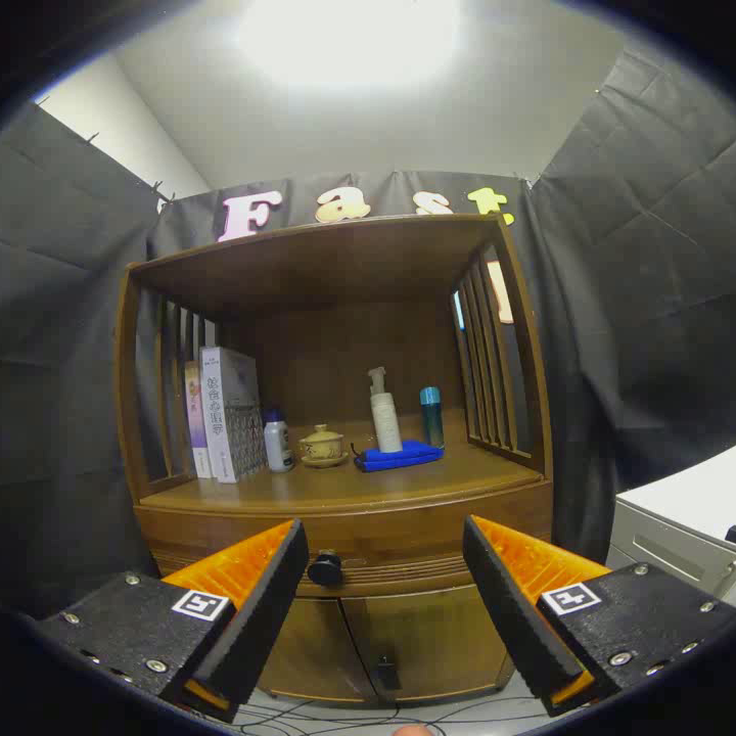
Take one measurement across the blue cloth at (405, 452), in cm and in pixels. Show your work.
Actual size ~ 14.0 cm
Edge pixels: (354, 462), (434, 447)
Size in the image = sqrt((434 - 354)**2 + (462 - 447)**2) = 81 px
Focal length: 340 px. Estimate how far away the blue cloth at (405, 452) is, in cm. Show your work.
Depth = focal length * actual size / size in the image = 340 * 14.0 / 81 = 58.8 cm
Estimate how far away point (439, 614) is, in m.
0.341
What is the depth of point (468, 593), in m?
0.343
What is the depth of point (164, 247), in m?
1.160
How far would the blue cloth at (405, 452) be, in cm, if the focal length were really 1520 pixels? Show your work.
Depth = focal length * actual size / size in the image = 1520 * 14.0 / 81 = 262.7 cm
